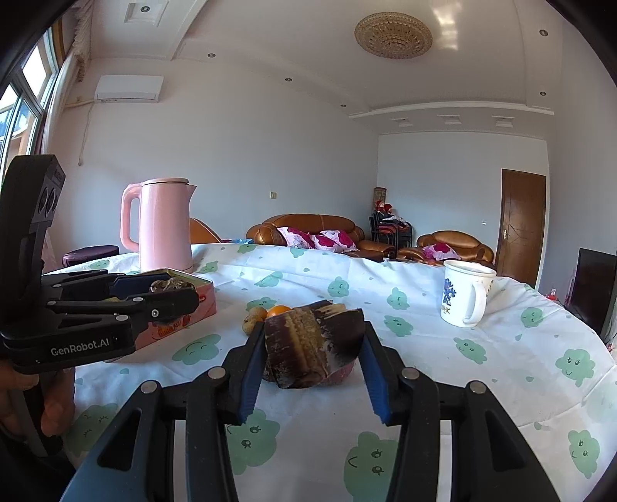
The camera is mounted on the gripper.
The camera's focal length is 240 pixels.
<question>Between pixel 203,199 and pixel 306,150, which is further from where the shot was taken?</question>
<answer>Pixel 306,150</answer>
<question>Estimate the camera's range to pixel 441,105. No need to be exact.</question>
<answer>Around 2.6 m</answer>
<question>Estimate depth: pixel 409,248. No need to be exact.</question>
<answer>Around 3.4 m</answer>
